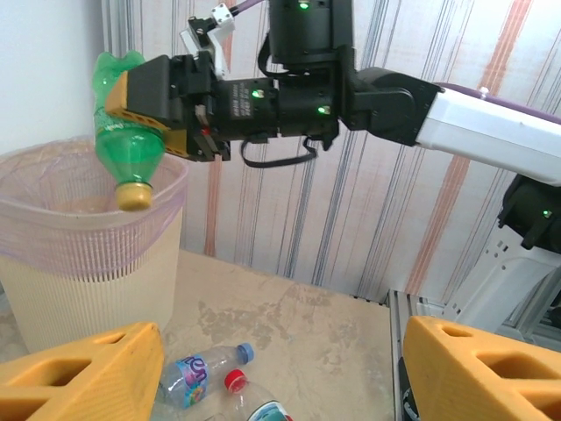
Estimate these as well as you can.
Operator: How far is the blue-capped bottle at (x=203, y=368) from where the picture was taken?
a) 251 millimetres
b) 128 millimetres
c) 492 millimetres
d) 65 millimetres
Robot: c
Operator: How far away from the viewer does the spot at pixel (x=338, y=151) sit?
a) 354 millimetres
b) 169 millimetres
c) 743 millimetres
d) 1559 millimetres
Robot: c
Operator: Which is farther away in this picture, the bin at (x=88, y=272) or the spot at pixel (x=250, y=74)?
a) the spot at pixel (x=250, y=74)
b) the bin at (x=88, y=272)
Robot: a
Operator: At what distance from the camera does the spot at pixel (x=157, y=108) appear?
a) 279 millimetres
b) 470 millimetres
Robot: a
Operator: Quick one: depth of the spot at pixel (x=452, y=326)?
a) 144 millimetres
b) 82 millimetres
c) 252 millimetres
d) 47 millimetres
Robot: b
